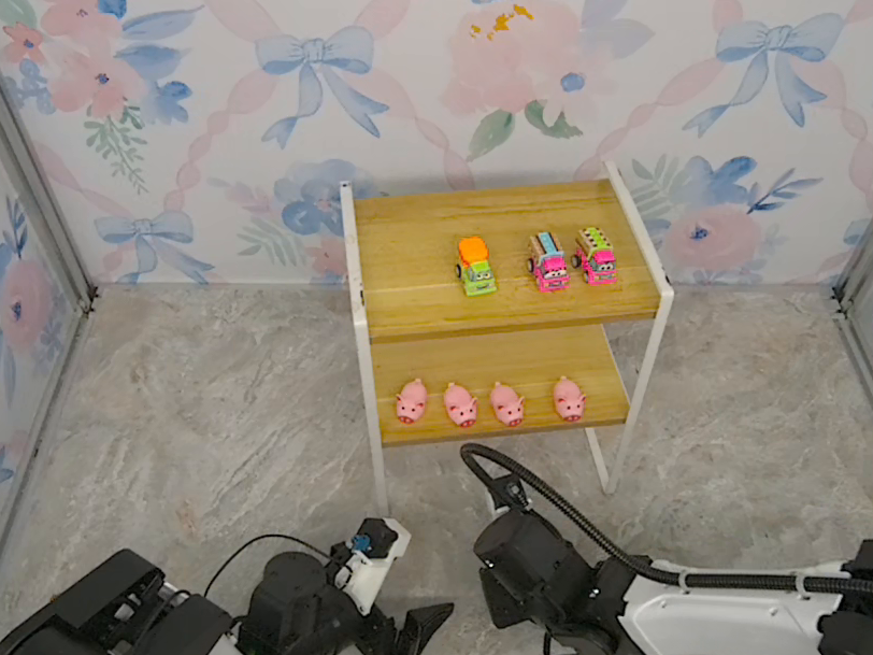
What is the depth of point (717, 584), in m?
0.579
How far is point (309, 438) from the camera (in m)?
1.062
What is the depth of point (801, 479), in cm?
102.1
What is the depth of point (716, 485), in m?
1.018
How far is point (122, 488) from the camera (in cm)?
101.3
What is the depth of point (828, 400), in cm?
109.8
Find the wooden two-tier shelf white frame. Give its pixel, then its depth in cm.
(512, 309), 75.3 cm
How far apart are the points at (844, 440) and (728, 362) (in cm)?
18.0
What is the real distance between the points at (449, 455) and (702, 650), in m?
0.485
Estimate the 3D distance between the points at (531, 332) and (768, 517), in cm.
45.5
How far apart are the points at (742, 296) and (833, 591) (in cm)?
79.3
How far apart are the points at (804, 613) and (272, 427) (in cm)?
72.0
